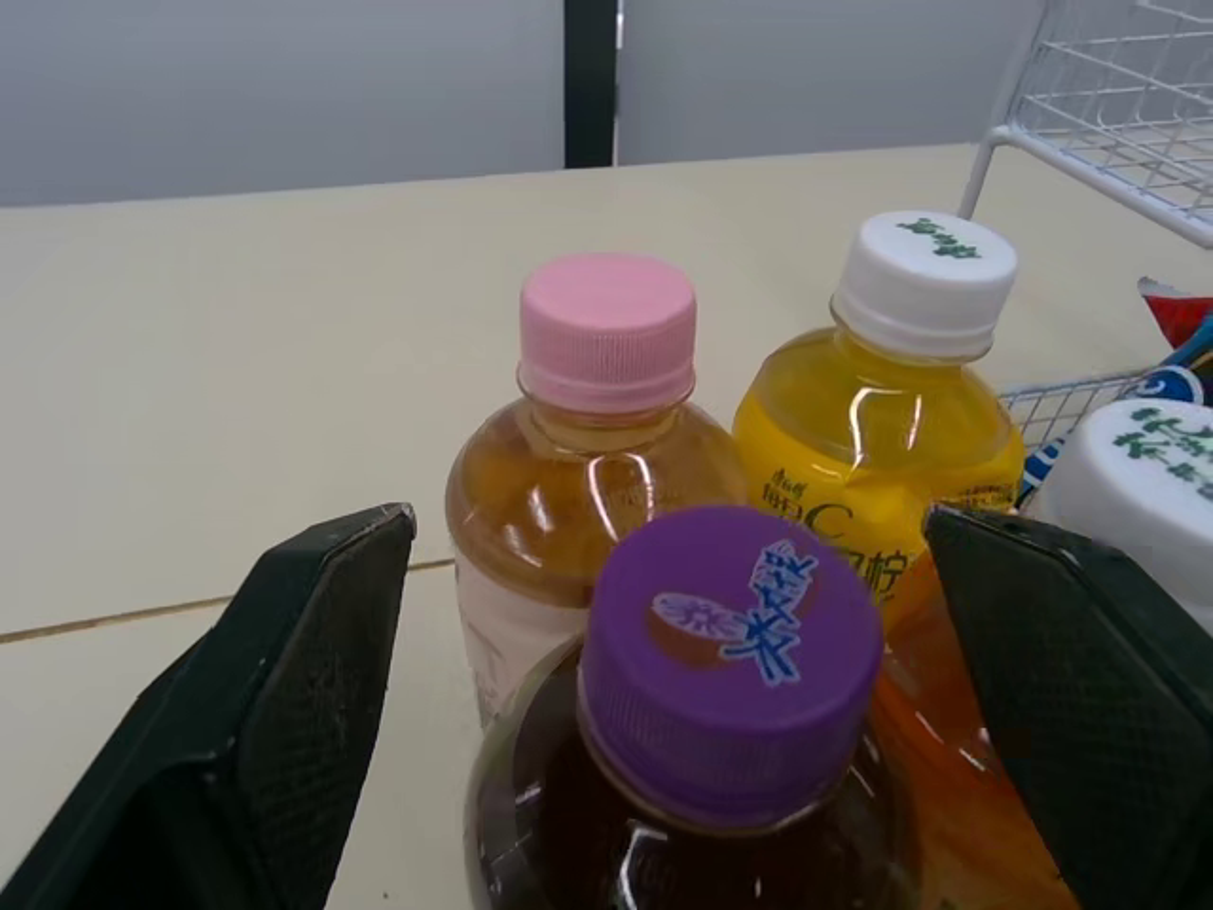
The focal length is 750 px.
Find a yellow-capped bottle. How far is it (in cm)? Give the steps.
Pixel: (865, 425)
Opposite edges: (819, 331), (1019, 475)
Size in the image = √((1019 − 819)² + (475 − 331)²) = 246 px
Physical size ≈ 5.0 cm
Distance = focal length × physical size ÷ size in the image = 750 × 5.0 ÷ 246 = 15.2 cm
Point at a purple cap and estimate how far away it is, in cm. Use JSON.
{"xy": [730, 658], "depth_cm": 6.5}
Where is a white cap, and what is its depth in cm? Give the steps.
Pixel: (929, 275)
Opposite edges: (849, 259), (1000, 310)
Size in the image = √((1000 − 849)² + (310 − 259)²) = 159 px
Physical size ≈ 2.8 cm
Distance = focal length × physical size ÷ size in the image = 750 × 2.8 ÷ 159 = 13.2 cm
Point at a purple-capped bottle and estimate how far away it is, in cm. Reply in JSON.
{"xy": [685, 763], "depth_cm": 6.4}
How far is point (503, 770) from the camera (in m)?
0.089
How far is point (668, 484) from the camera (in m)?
0.133
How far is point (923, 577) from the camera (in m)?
0.121
